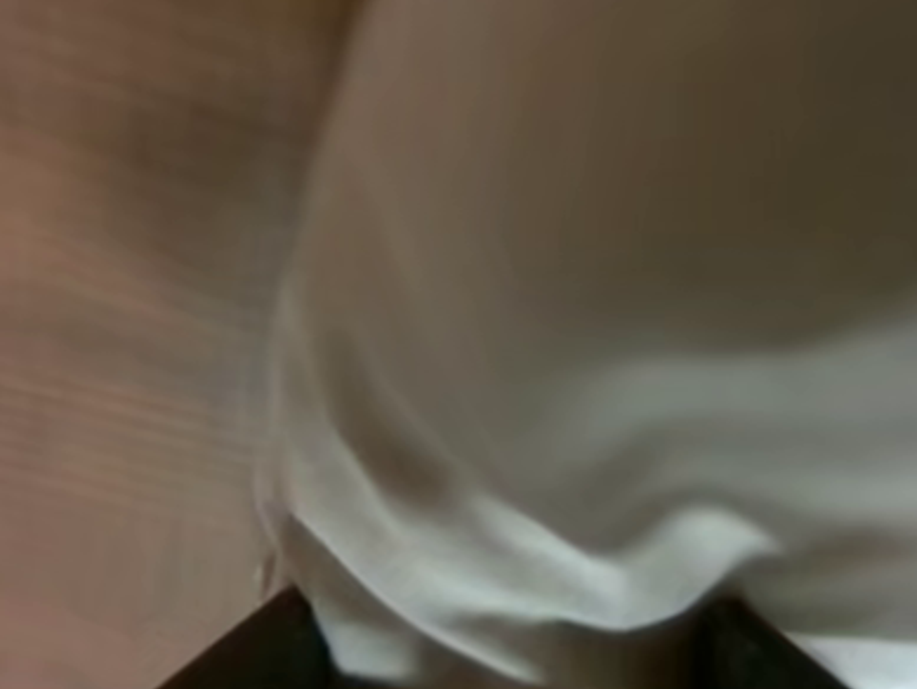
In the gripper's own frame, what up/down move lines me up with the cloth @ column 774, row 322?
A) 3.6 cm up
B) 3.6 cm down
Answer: A)
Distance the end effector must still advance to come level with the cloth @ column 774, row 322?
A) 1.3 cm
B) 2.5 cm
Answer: A)
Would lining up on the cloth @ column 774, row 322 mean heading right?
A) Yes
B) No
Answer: A)
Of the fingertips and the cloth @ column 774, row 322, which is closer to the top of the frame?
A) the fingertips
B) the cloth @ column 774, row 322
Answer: B)
